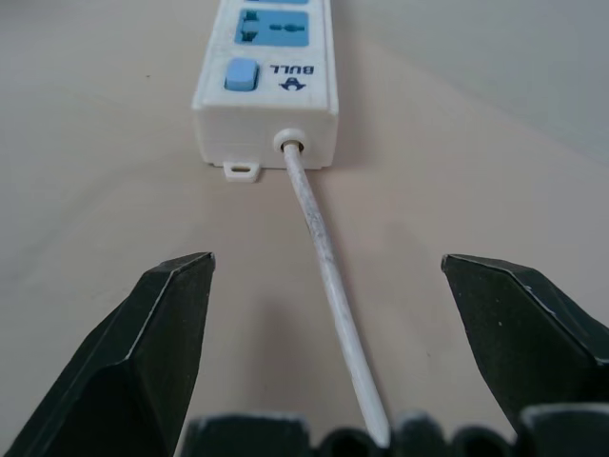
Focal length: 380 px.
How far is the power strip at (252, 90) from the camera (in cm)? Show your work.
True size ≈ 5.9 cm
Edges: (196, 90), (336, 90)
Size in pixels = 336 - 196 = 140 px
Depth = focal length · true size / size in pixels = 380 · 5.9 / 140 = 16.0 cm
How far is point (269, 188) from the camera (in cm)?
17.6
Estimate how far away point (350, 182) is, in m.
0.184
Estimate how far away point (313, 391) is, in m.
0.125
